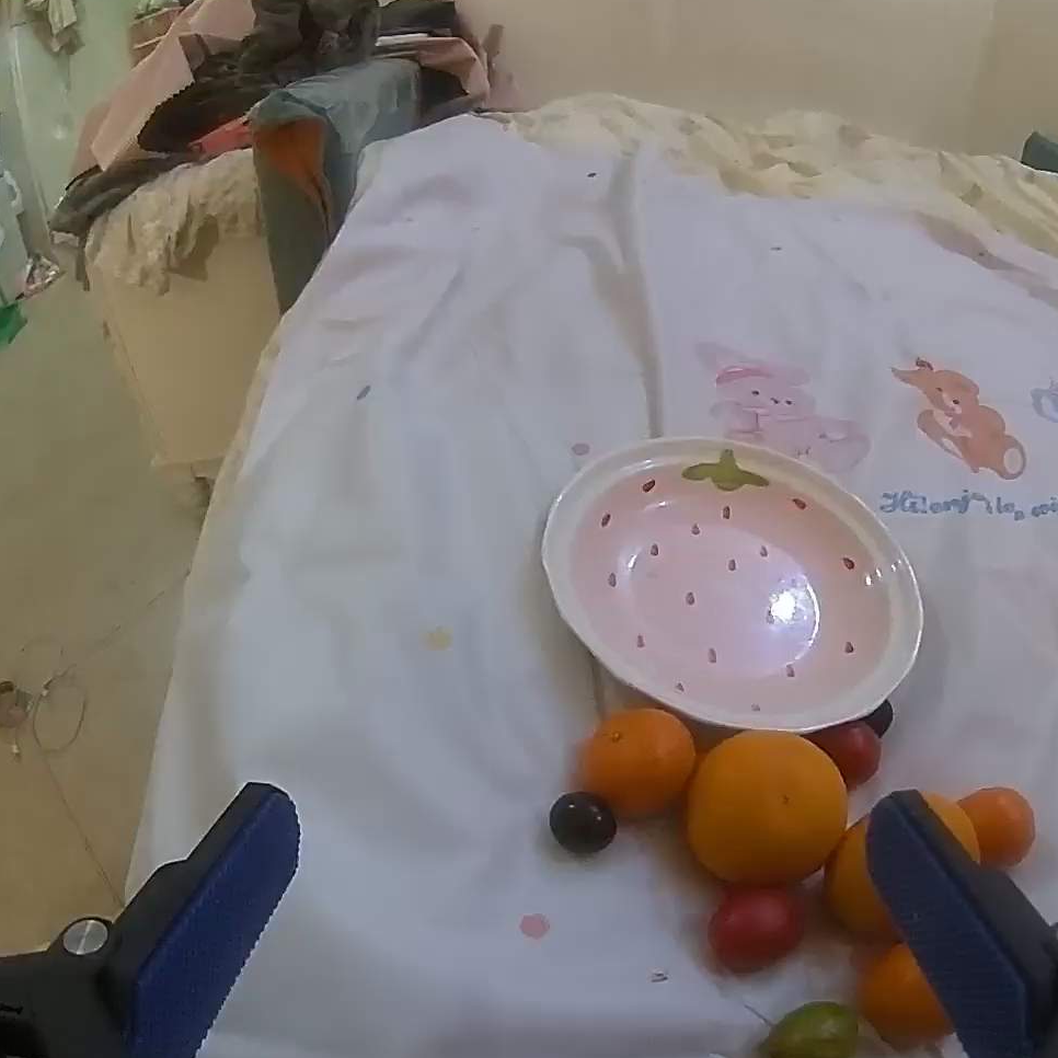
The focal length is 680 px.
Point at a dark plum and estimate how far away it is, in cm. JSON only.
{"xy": [583, 824], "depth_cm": 23.8}
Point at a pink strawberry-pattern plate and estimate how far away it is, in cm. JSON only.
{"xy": [577, 522], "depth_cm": 34.4}
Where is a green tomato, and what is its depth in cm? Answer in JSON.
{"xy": [813, 1039], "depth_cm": 17.6}
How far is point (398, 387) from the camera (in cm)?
38.6
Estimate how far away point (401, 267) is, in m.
0.483
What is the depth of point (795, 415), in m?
0.447
